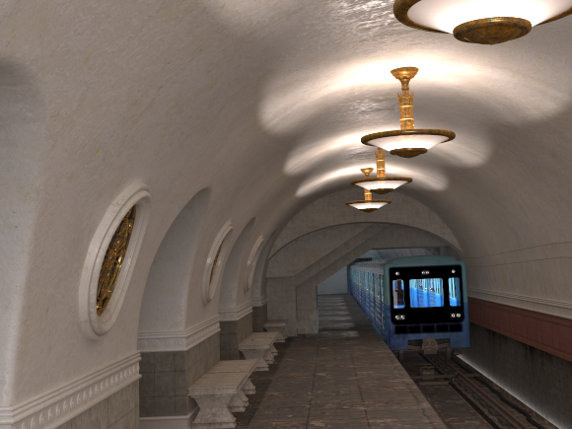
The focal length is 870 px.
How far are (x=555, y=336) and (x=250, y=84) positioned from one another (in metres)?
9.29

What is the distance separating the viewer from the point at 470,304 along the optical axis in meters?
23.6

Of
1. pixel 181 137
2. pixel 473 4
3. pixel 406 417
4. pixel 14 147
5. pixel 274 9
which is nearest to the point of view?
pixel 473 4

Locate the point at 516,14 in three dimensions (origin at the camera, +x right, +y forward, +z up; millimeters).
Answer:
(1137, 4219, 987)

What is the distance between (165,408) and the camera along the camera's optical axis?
434 inches

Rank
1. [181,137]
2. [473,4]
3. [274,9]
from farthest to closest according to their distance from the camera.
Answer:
1. [181,137]
2. [274,9]
3. [473,4]

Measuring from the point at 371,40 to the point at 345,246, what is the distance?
57.5 ft

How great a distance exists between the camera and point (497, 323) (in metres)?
19.9

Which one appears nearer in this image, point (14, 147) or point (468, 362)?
point (14, 147)

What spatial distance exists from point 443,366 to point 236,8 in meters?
20.7

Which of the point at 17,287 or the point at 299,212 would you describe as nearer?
the point at 17,287

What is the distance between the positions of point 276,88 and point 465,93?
2.97 metres

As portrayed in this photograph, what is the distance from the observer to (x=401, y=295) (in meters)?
23.0

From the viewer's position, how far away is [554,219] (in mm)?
13095

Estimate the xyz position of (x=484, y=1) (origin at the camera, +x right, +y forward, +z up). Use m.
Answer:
(0.96, 4.13, 1.03)

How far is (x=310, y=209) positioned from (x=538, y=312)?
9.06 metres

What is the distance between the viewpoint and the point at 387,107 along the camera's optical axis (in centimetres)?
1156

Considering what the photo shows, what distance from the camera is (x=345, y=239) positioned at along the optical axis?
24.5 metres

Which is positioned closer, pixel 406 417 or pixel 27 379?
pixel 27 379

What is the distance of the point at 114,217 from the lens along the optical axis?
20.7ft

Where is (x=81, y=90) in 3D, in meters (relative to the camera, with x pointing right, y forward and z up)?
(-1.07, 4.58, 0.65)

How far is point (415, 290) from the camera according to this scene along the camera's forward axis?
23.0 meters

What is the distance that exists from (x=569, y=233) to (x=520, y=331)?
17.3ft
